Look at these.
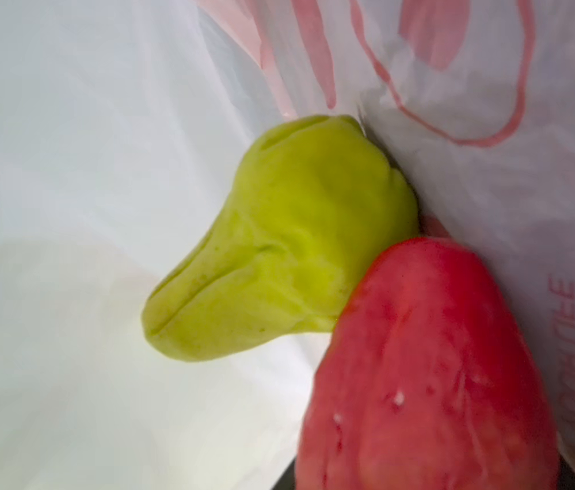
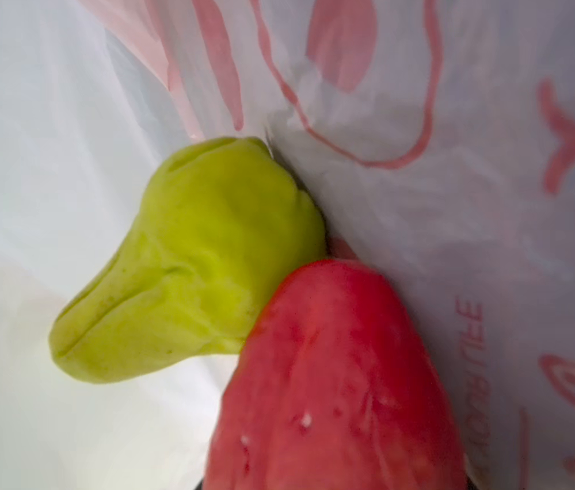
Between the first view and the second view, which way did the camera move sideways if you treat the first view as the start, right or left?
right
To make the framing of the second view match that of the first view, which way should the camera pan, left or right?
left
